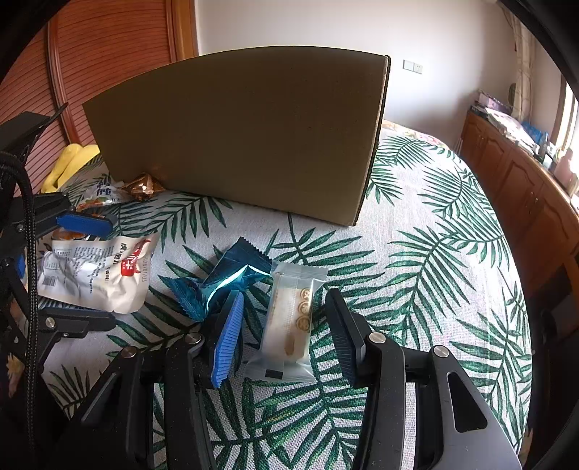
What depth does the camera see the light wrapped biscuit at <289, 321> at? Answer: 103 millimeters
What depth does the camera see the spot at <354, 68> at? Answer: 80 millimeters
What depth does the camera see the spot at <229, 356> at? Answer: 81 millimeters
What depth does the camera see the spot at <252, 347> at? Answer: 109 millimeters
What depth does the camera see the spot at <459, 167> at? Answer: 245 millimeters
